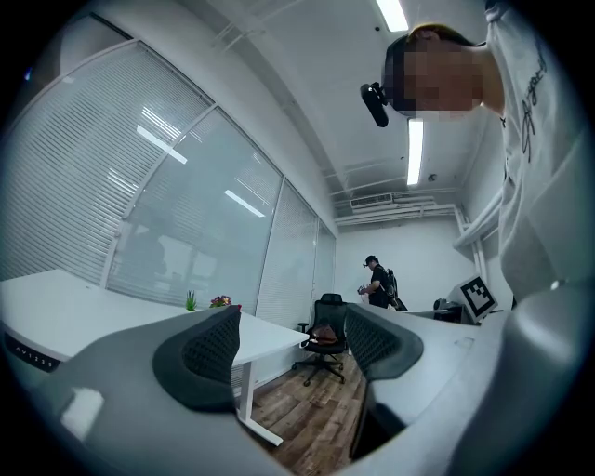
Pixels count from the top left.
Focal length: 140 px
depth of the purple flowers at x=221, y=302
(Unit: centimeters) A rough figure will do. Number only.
58

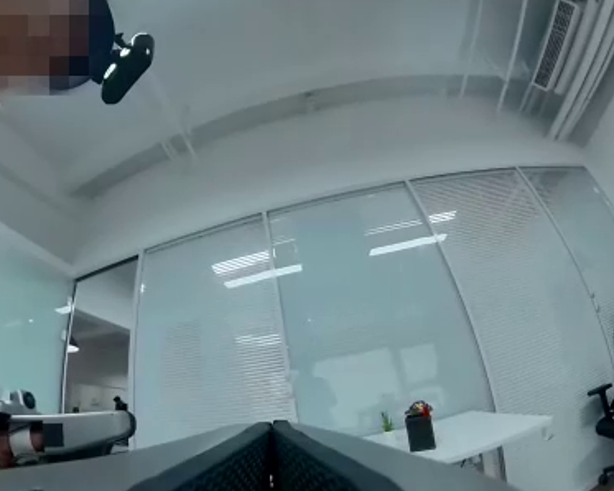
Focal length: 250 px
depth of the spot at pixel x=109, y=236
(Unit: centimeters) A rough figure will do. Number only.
195

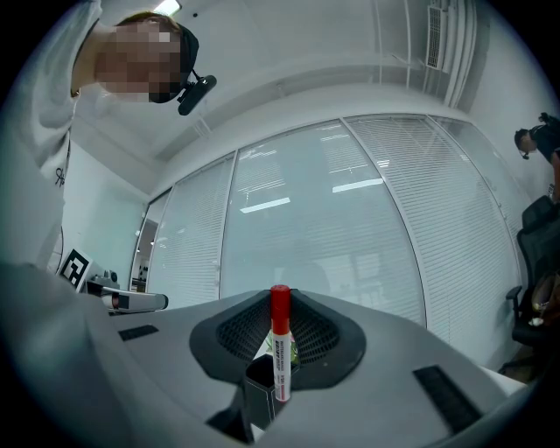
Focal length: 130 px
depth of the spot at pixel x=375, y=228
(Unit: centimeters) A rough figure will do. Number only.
58

